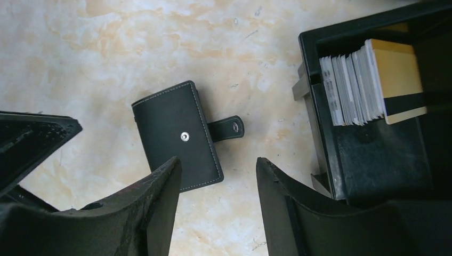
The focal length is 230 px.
Advance the TCP 3 centimeters along its approach direction: would it remain short of the black card holder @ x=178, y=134?
Yep.
Does the black card holder appear on the left or right relative to the tool tip?
Left!
